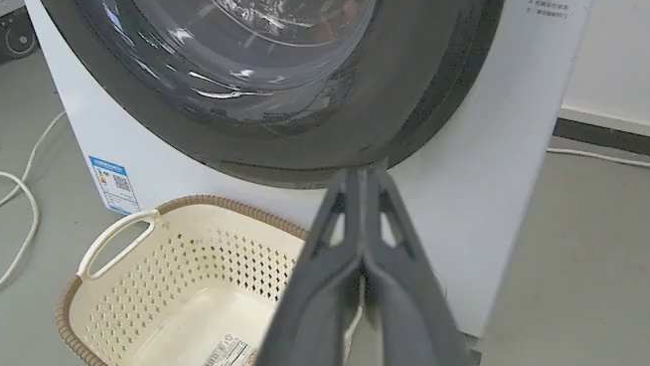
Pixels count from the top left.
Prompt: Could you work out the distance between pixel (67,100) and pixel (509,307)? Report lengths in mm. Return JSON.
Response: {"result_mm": 681}

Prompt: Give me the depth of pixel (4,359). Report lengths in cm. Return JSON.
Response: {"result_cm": 65.5}

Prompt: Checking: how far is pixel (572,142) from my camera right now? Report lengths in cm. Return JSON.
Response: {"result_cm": 96.1}

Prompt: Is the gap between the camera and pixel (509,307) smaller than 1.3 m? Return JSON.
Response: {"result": true}

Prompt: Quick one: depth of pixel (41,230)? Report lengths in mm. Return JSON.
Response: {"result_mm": 832}

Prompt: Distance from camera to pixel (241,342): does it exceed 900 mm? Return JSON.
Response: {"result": false}

